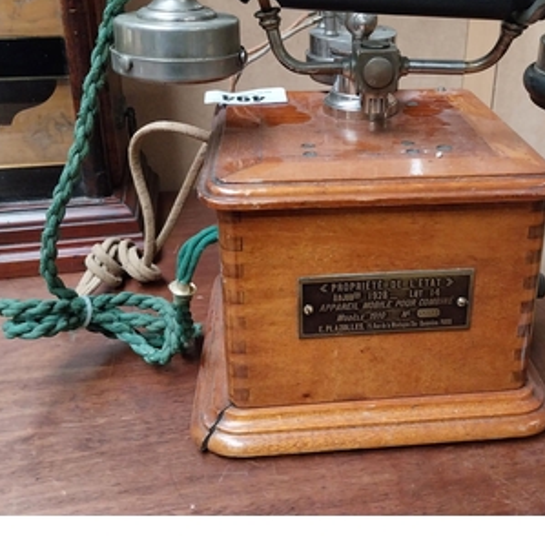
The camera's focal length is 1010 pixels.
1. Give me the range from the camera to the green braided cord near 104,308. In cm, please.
53.6 centimetres.
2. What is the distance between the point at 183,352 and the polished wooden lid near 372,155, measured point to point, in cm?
15.3 centimetres.
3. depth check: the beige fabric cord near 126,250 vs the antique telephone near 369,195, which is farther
The beige fabric cord.
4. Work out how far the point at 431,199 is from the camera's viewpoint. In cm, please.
44.6 centimetres.
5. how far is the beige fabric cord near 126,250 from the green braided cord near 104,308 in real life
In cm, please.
5.8 centimetres.
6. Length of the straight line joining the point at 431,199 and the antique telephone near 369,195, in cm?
2.8 centimetres.
